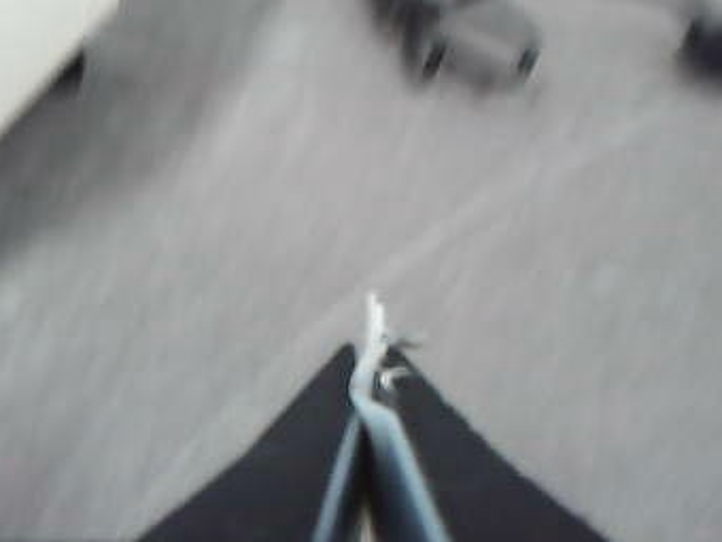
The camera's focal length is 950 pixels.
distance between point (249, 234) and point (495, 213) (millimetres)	106
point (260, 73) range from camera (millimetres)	480
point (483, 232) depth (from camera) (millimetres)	392
